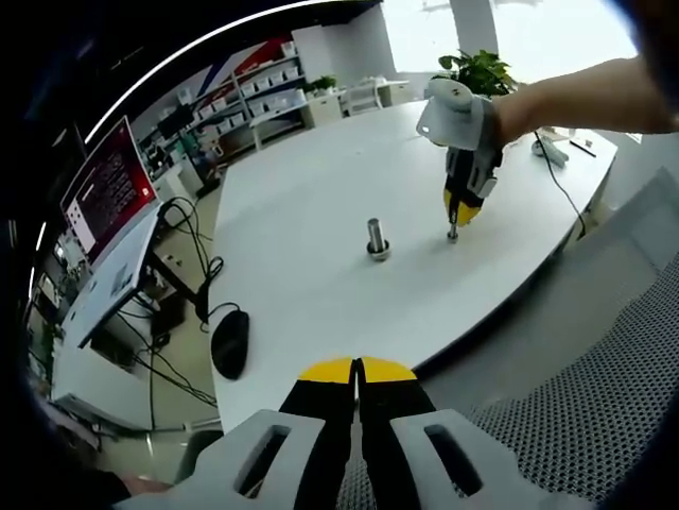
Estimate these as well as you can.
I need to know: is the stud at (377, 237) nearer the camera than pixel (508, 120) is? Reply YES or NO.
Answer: NO
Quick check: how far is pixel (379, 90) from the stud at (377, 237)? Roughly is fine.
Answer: About 3487 mm
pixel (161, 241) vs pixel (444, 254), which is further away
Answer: Pixel (161, 241)
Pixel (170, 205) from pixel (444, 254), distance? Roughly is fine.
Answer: About 537 mm
